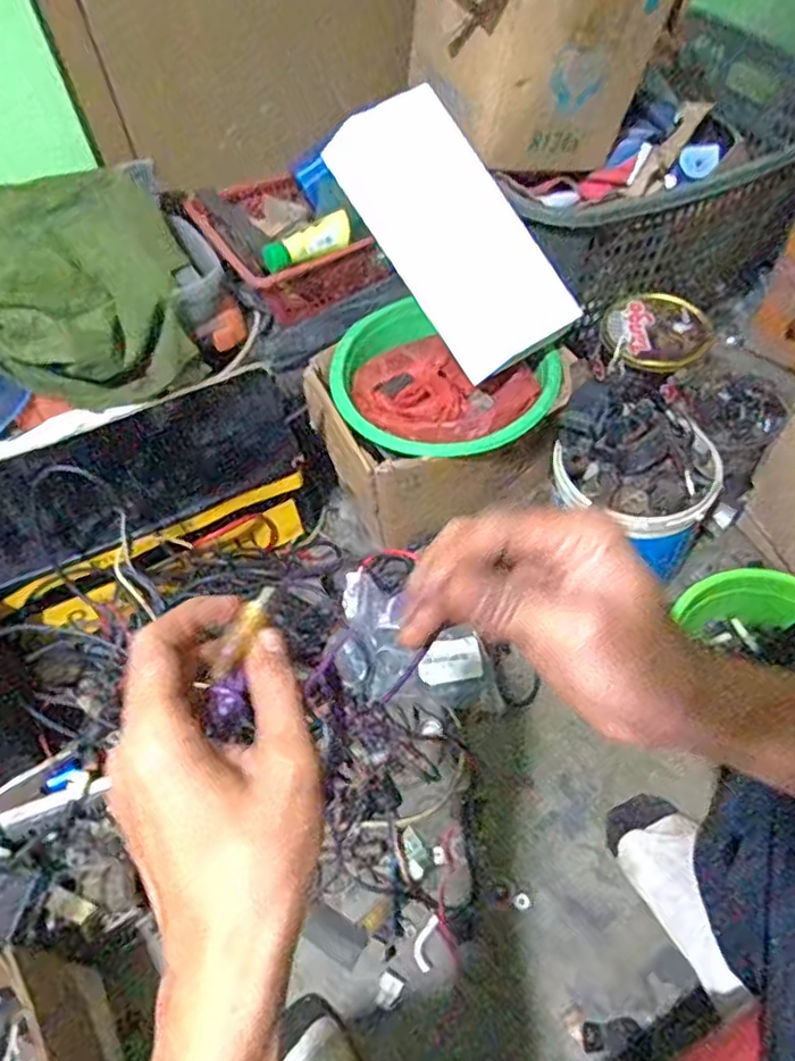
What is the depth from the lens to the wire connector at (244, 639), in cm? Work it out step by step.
Opposite edges: (271, 586), (212, 679)
Actual span across the line of sight ~ 4.6 cm
Span in the image = sqrt((271 - 212)**2 + (679 - 586)**2) = 110 px
Focal length ~ 710 px
Distance = focal length * actual span / span in the image = 710 * 4.6 / 110 = 29.7 cm
